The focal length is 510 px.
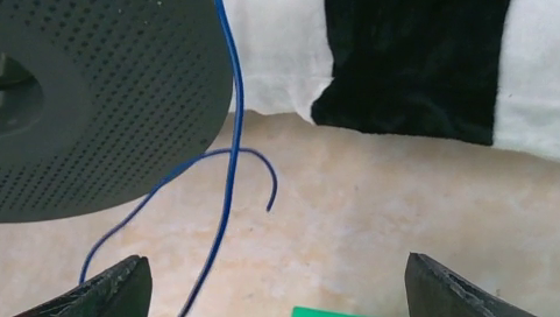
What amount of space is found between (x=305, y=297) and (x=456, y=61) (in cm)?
24.2

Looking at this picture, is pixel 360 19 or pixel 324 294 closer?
pixel 360 19

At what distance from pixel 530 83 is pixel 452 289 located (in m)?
0.240

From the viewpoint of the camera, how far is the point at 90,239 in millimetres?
620

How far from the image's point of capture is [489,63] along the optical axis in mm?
314

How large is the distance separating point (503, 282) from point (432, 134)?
0.130 metres

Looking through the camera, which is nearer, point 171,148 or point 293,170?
point 171,148

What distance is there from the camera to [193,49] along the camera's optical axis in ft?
0.614

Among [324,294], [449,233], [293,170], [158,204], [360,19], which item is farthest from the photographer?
[158,204]

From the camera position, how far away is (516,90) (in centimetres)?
31.4

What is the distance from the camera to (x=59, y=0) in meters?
0.159

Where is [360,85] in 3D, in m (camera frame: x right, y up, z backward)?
(0.059, 0.053, -0.373)

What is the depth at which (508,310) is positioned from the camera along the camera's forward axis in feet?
0.325

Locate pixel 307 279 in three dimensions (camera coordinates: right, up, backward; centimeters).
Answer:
(2.6, -11.1, -45.5)

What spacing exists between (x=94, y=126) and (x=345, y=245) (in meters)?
0.294

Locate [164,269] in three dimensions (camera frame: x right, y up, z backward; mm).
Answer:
(-124, -121, -540)

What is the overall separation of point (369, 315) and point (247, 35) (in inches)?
10.07

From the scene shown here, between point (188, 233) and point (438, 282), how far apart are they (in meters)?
0.456

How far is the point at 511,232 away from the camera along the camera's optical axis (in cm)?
39.1

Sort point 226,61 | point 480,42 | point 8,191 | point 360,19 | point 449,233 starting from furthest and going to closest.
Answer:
point 449,233 → point 360,19 → point 480,42 → point 8,191 → point 226,61

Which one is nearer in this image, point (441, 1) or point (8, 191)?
point (8, 191)

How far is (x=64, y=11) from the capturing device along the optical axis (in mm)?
162

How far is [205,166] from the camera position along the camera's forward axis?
585 millimetres
